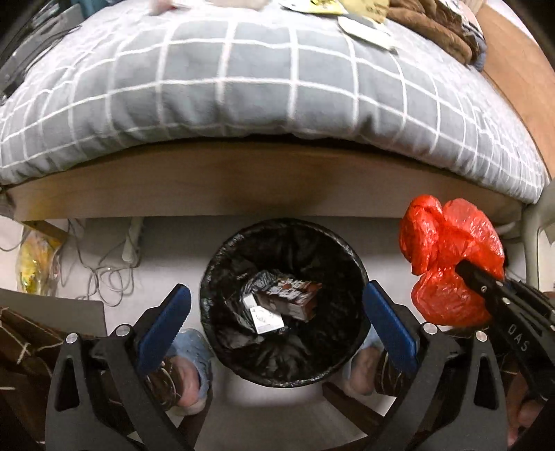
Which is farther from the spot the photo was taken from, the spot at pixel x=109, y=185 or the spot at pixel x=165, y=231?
spot at pixel x=165, y=231

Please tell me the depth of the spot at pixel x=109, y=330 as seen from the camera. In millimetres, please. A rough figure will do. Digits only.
456

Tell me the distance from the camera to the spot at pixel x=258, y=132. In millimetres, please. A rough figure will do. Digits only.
149

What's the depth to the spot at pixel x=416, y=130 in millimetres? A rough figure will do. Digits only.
145

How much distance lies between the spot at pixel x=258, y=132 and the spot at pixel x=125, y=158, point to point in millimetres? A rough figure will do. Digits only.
143

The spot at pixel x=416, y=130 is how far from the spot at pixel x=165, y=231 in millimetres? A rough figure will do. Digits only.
626

